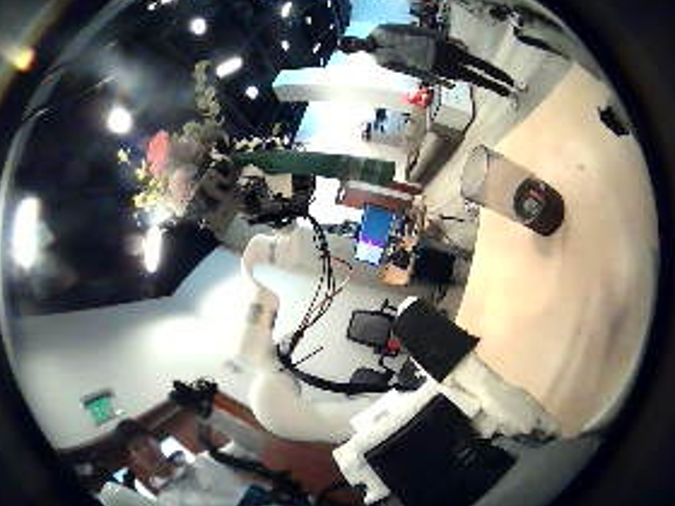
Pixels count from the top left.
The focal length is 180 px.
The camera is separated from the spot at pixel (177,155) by 22 cm.
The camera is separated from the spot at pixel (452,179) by 237 cm.
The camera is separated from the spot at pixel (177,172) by 23 cm.
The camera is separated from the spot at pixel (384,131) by 370 cm.
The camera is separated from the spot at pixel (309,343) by 192 cm.
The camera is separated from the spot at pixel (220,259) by 266 cm.
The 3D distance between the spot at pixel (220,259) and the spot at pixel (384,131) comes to 436 cm.
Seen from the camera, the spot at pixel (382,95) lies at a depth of 255 cm.
